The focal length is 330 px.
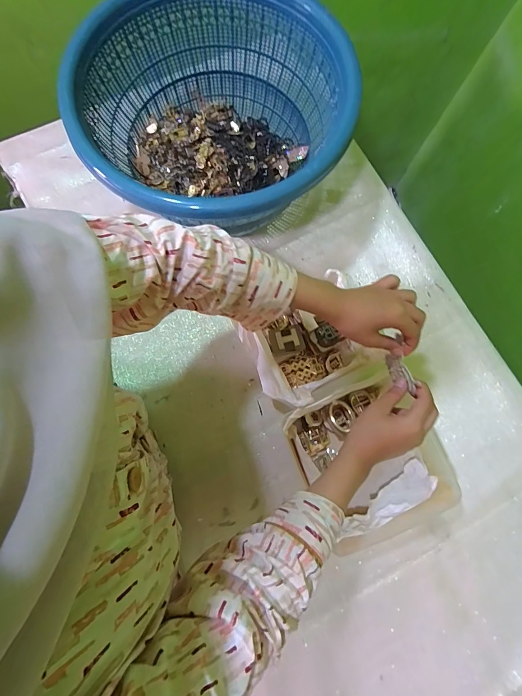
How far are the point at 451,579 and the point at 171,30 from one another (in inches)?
36.68

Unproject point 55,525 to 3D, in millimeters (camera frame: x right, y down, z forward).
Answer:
(-93, 80, 152)

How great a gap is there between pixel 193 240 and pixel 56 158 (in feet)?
1.69

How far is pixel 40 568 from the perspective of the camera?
141 mm

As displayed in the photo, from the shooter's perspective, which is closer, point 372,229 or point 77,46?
point 77,46

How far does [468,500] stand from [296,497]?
0.33 metres

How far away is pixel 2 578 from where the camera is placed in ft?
0.44

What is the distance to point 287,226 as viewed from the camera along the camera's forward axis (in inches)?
23.60

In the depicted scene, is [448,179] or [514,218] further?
[448,179]

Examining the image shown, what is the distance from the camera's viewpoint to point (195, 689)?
0.23m

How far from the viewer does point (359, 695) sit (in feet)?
1.56

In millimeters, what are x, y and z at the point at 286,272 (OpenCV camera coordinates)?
(27, -81, 351)

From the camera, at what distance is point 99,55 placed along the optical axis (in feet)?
1.48

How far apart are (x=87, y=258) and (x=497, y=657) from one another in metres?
0.70

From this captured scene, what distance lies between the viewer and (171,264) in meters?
0.30

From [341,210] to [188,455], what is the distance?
0.50 meters

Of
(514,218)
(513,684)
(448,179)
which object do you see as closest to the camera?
(513,684)

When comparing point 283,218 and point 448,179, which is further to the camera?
point 448,179

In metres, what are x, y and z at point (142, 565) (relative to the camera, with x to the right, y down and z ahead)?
(-0.082, 0.150, 0.234)

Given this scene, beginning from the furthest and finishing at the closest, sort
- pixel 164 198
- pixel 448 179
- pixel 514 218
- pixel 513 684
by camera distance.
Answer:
pixel 448 179, pixel 514 218, pixel 513 684, pixel 164 198

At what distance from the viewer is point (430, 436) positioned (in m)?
0.52

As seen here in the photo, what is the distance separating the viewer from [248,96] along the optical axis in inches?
23.48

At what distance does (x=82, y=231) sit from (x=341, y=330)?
271 mm
